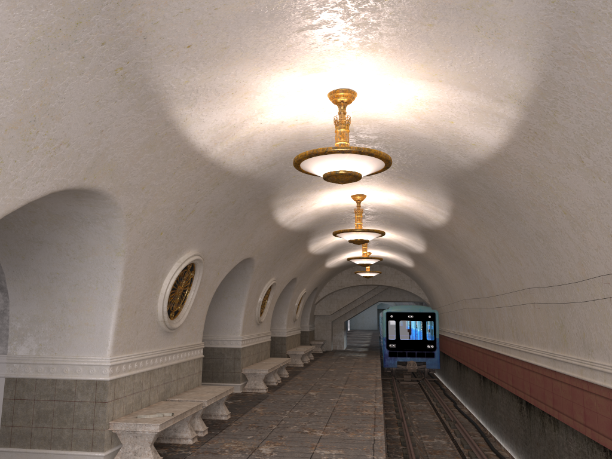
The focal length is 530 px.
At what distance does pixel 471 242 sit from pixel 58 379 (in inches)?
288

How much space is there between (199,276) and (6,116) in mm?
5012

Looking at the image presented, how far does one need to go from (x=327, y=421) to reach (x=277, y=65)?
240 inches

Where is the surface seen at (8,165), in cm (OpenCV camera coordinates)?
(-211, -46, 376)

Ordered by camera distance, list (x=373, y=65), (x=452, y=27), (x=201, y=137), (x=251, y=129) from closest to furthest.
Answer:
(x=452, y=27), (x=373, y=65), (x=201, y=137), (x=251, y=129)

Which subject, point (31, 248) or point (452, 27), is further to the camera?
point (31, 248)

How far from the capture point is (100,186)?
486 centimetres

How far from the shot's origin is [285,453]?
670 centimetres

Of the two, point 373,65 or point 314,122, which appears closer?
point 373,65

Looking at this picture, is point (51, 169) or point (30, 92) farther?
point (51, 169)

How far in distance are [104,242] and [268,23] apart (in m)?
3.14

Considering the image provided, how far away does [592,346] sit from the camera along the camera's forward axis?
20.5ft

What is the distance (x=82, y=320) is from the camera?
6193 mm

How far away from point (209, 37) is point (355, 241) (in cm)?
636

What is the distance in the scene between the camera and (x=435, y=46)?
14.2 ft

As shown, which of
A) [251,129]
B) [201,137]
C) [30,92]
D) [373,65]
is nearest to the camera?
[30,92]

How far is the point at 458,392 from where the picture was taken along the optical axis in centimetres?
1756

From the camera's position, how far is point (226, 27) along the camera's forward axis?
4013 mm

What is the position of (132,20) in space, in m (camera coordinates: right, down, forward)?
(-1.16, -1.40, 3.54)

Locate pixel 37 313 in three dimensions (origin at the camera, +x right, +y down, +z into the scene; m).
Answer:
(-3.17, 0.99, 6.27)

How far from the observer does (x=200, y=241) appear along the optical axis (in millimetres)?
7802

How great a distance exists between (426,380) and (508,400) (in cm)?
1058

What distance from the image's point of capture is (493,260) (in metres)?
9.54
